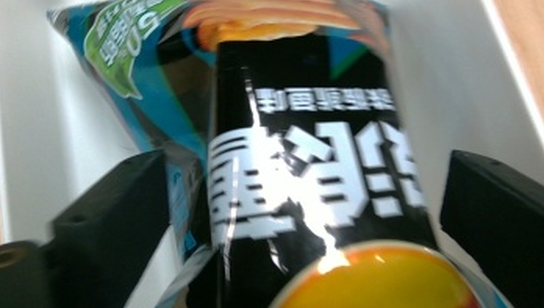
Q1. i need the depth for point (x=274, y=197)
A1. 7 centimeters

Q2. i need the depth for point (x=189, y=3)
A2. 10 centimeters

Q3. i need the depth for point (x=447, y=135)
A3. 17 centimeters

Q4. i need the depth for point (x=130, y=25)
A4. 11 centimeters

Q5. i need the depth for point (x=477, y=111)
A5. 15 centimeters

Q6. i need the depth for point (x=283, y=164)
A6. 7 centimeters

